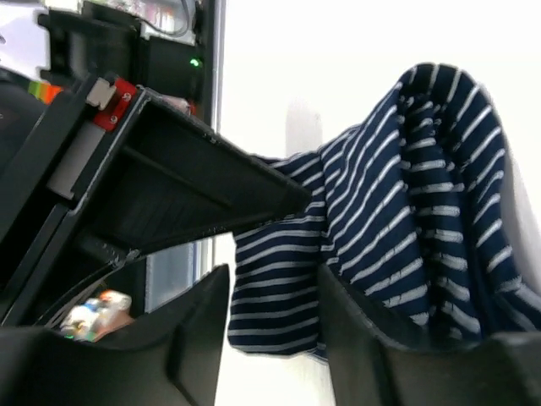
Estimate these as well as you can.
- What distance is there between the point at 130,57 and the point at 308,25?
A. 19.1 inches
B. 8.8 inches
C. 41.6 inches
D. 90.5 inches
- B
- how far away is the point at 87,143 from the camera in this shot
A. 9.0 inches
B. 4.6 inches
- B
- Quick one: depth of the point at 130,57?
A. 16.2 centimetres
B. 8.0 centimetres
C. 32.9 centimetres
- C
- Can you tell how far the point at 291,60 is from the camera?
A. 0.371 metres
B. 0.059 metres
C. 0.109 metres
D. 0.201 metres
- D
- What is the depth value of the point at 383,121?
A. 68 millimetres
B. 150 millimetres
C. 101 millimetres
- C
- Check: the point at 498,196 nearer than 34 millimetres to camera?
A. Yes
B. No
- B
